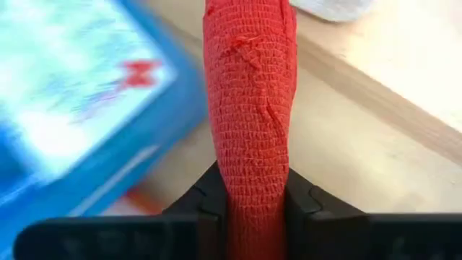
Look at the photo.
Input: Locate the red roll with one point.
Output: (x=249, y=108)
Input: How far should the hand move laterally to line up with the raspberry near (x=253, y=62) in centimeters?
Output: raspberry not found
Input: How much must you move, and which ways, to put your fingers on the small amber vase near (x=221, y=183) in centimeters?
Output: not in the image
